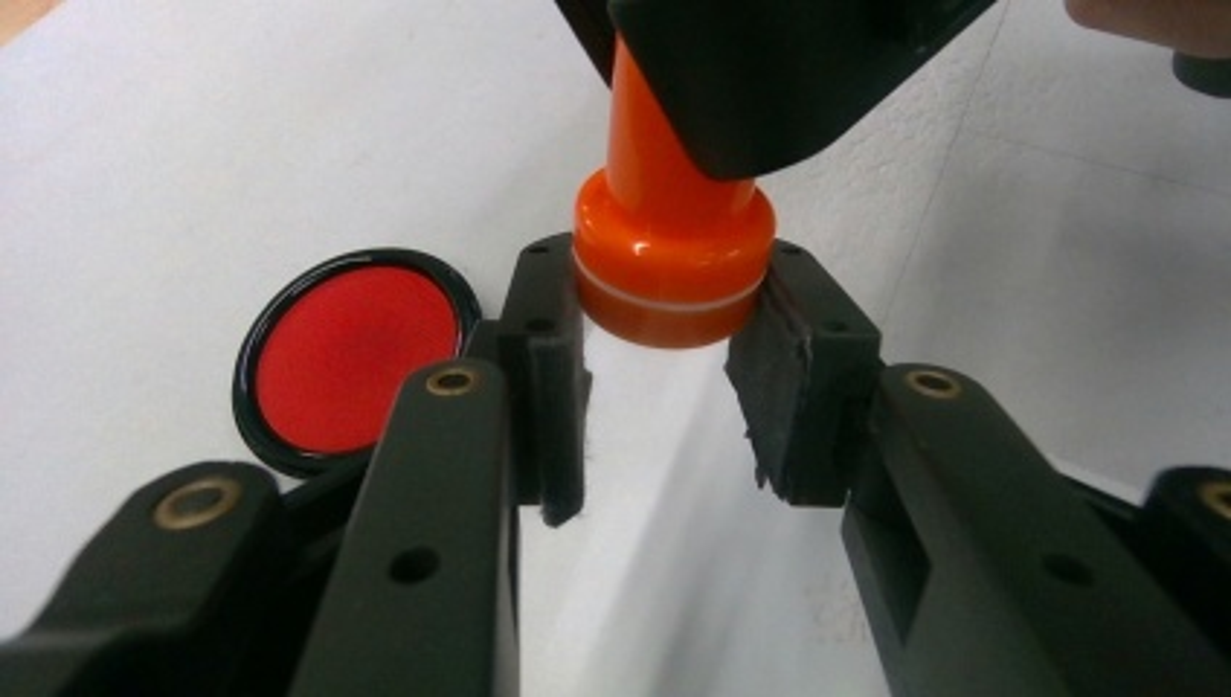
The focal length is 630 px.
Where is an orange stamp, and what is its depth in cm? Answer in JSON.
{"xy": [669, 262], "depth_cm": 8.3}
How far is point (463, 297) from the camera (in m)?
0.172
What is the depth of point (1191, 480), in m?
0.062
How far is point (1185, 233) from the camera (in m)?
0.169
